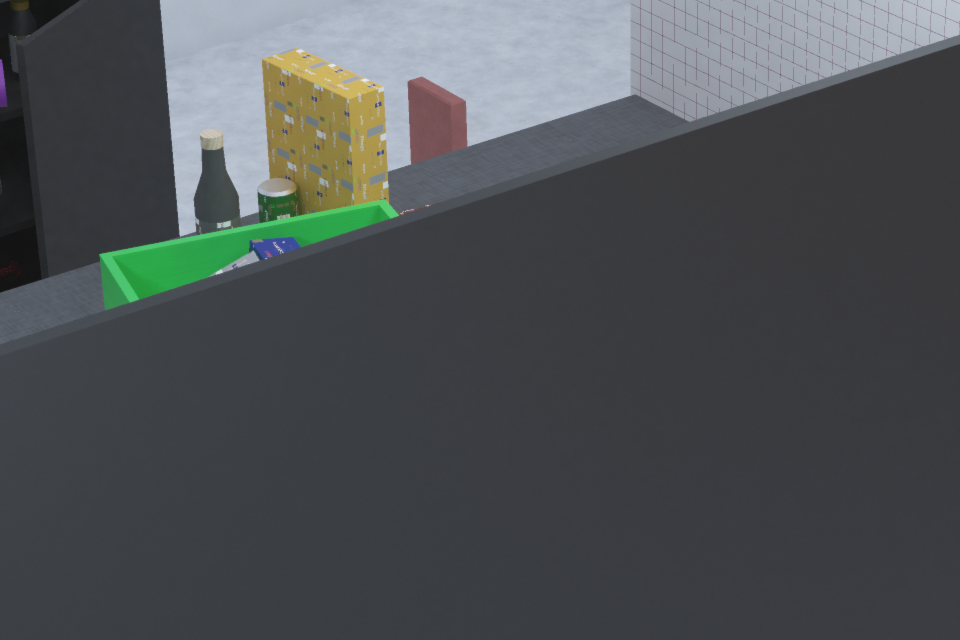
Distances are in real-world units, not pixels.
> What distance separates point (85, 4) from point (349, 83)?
0.91 metres.
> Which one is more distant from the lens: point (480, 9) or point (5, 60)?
Point (480, 9).
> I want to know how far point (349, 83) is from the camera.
3.69 metres.
